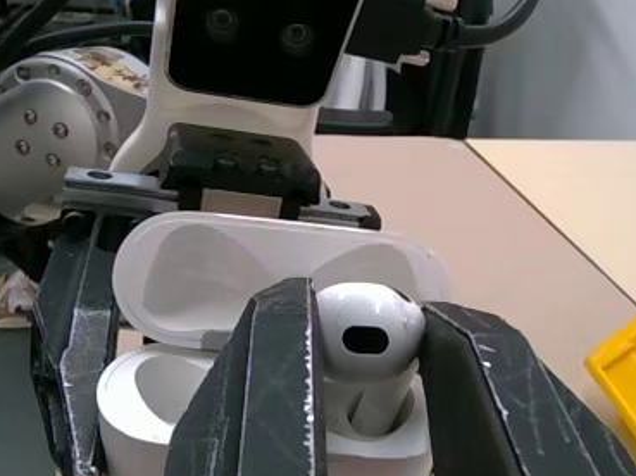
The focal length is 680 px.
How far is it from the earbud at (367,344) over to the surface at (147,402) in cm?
Close to 4.0 cm.

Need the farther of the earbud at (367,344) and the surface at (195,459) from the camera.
My answer is the earbud at (367,344).

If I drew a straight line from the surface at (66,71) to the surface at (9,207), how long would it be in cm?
Looks like 6.4 cm.

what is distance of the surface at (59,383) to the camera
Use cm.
Maybe 11.4 cm.

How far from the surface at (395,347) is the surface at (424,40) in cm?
Best guess: 10.4 cm.

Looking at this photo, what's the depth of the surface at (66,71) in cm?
Looks like 22.9 cm.

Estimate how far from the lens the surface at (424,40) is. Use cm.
The camera is 17.4 cm from the surface at (424,40).

